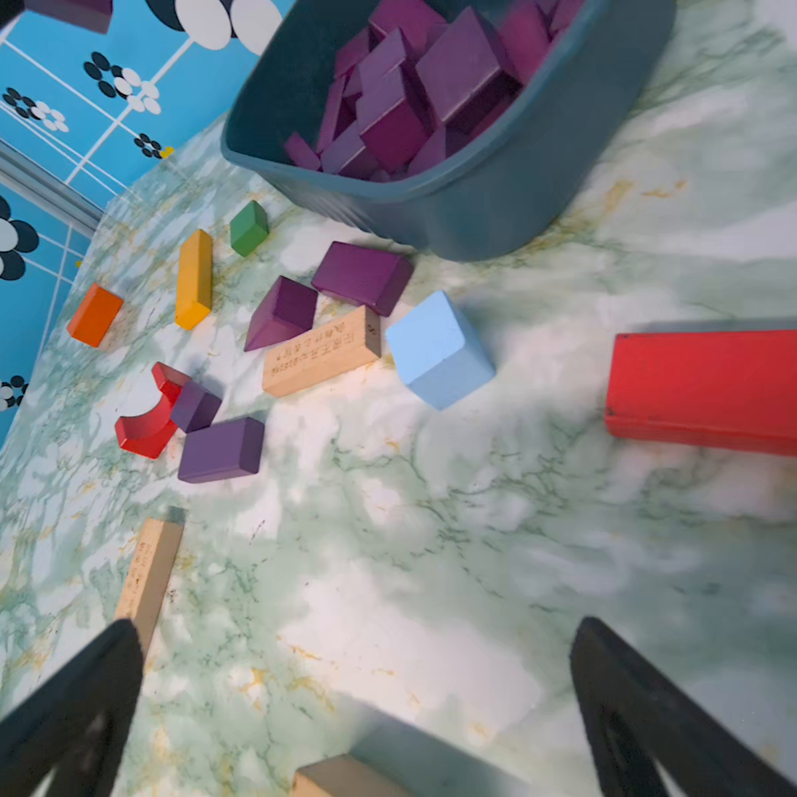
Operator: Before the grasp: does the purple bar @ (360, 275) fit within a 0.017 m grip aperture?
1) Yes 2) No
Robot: 2
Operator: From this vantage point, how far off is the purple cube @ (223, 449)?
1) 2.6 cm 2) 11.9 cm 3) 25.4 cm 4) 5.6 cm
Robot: 3
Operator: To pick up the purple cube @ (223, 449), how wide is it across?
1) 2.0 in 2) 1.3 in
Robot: 2
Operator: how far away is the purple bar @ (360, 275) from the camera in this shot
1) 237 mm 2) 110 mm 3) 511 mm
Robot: 1
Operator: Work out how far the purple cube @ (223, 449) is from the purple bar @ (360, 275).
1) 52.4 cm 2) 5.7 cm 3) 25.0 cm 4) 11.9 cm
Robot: 4
